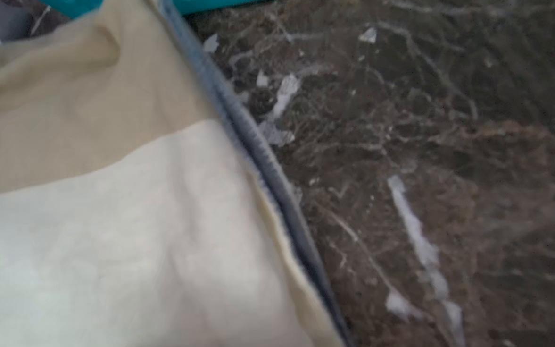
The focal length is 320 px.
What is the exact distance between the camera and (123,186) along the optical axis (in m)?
0.108

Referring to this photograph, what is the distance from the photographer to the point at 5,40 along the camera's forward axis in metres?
0.183

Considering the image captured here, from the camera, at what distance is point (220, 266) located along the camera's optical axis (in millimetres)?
107

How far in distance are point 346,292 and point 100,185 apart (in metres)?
0.095

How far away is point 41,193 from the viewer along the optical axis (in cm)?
10.0

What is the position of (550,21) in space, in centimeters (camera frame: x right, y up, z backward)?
(9.7, 5.0, -13.3)

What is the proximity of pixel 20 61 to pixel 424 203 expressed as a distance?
0.565ft

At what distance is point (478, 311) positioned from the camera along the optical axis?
0.354 ft

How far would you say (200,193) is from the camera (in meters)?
0.111

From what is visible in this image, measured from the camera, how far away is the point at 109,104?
11.8 centimetres

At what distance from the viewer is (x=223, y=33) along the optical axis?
15.9 cm

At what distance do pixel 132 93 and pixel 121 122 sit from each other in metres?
0.012

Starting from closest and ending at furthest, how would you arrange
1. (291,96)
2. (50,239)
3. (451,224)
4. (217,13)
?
1. (50,239)
2. (451,224)
3. (291,96)
4. (217,13)

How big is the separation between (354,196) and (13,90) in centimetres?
14.9

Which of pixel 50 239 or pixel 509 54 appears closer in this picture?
pixel 50 239

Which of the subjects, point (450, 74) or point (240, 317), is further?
point (450, 74)

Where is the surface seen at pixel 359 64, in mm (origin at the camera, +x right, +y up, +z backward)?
(33, 41, -141)

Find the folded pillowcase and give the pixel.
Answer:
(34, 265)
